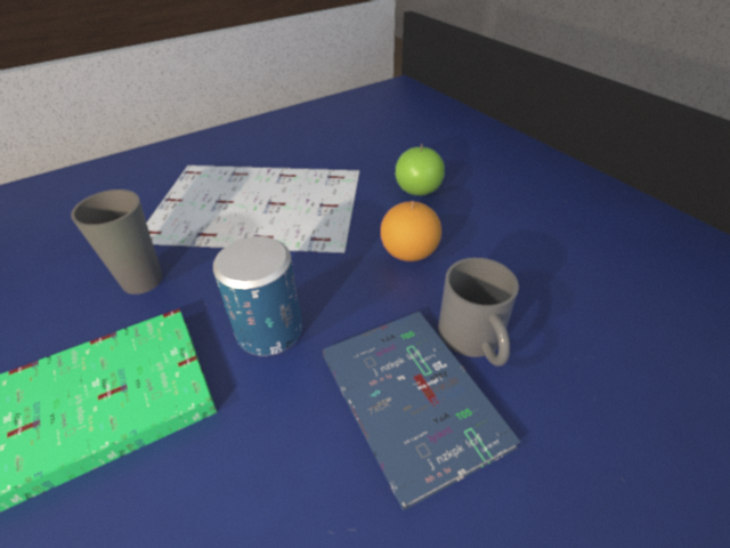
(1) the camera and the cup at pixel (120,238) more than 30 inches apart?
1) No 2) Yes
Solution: 1
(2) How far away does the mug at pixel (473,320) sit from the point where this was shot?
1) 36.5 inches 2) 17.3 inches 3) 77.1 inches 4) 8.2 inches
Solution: 2
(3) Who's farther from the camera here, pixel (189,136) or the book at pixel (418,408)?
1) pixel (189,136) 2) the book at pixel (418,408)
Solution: 1
